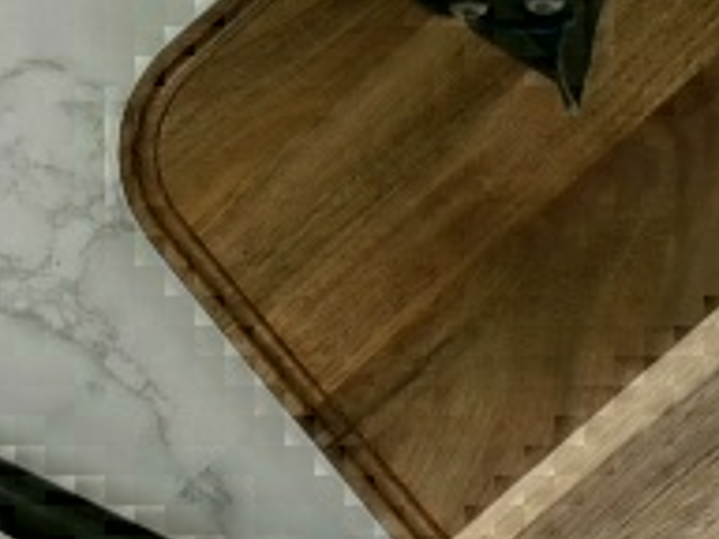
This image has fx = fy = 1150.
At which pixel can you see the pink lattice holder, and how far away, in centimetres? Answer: I can't see the pink lattice holder here.
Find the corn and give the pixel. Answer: I can't see the corn here.
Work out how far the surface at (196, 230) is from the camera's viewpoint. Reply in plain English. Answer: Seen from the camera, the surface at (196, 230) lies at a depth of 46.9 cm.
